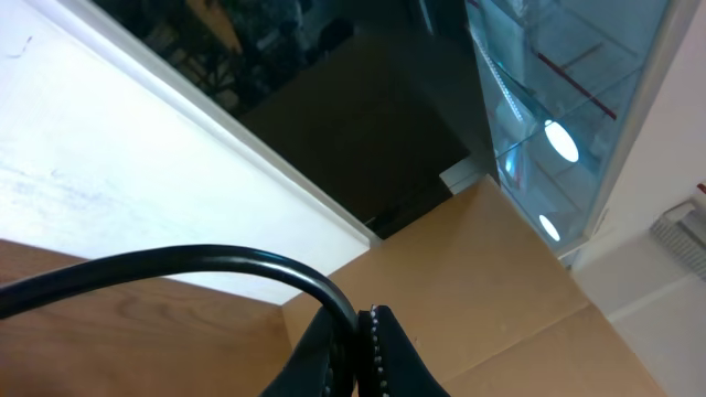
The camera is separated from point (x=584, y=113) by 1461 millimetres.
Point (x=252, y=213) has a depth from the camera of 753 millimetres.
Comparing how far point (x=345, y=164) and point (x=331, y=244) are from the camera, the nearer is point (x=345, y=164).
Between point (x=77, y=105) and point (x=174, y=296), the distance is 487 millimetres.
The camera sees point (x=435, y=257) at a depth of 1002 millimetres.
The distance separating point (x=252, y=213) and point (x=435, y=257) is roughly 523 millimetres.
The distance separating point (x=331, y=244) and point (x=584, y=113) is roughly 1208 millimetres.
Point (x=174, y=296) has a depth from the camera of 795 millimetres.
